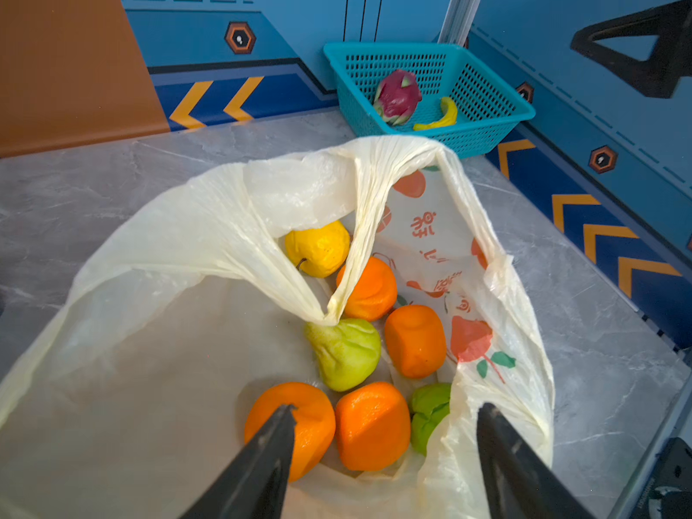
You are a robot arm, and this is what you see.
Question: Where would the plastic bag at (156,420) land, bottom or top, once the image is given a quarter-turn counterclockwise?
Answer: bottom

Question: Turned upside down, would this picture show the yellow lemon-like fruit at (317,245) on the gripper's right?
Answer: yes

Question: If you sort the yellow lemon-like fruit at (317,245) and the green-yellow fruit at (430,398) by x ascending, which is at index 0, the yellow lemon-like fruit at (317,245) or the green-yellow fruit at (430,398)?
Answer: the yellow lemon-like fruit

